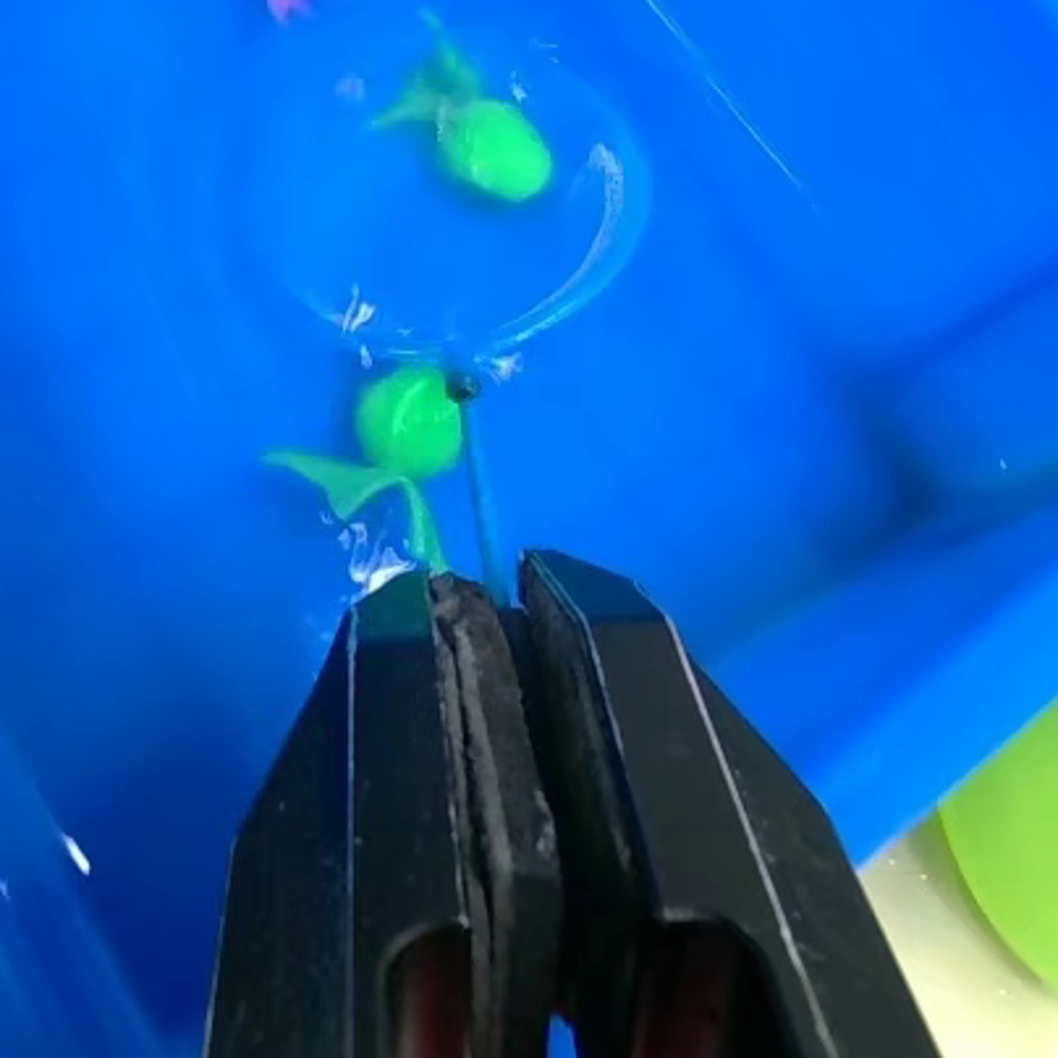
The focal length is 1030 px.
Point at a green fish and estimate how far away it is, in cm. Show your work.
Position in the image: (493, 147)
Endpoints: (415, 79), (551, 164)
Size in the image = √((551 − 415)² + (164 − 79)²) = 160 px
Physical size ≈ 2.9 cm
Distance from the camera = focal length × physical size / size in the image = 1030 × 2.9 / 160 = 18.7 cm
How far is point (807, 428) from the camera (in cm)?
18.6
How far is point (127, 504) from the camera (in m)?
0.157
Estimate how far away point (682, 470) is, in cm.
17.9
